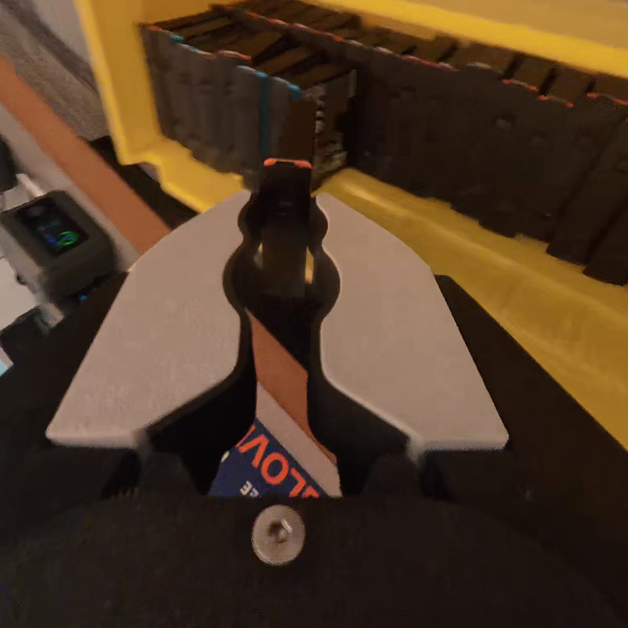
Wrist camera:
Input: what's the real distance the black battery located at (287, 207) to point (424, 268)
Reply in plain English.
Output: The distance is about 4.7cm.
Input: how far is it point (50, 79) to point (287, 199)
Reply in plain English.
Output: Looks like 246.1cm.
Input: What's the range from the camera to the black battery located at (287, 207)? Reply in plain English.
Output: It's about 12.5cm away.
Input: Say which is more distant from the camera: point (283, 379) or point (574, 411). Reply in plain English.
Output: It would be point (283, 379).
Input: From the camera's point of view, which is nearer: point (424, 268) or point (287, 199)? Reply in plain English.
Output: Point (424, 268) sits closer.
